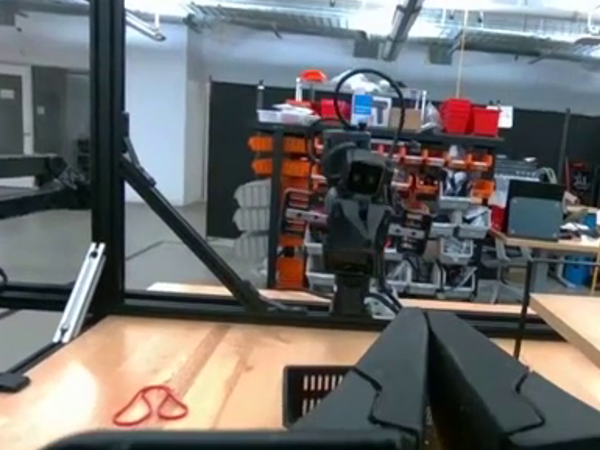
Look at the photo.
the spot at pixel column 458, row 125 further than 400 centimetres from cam No.
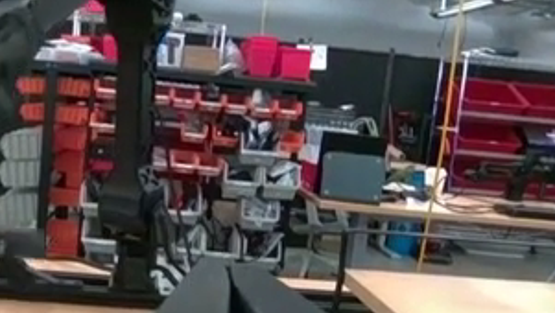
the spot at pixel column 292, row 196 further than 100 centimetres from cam Yes.
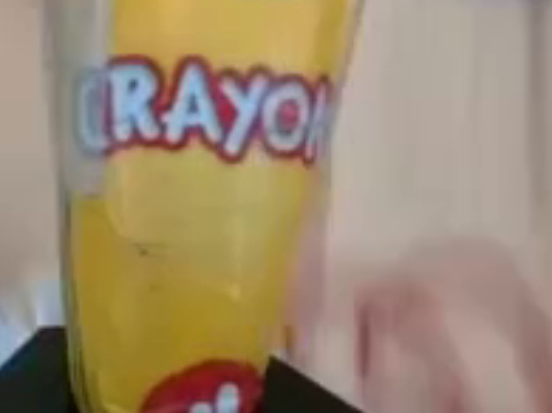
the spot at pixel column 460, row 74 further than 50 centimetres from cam No.
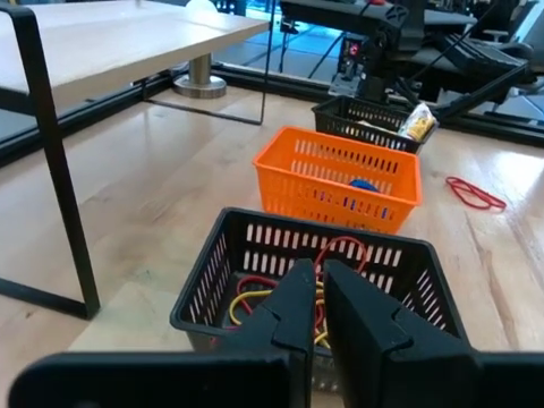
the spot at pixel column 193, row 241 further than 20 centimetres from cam Yes.
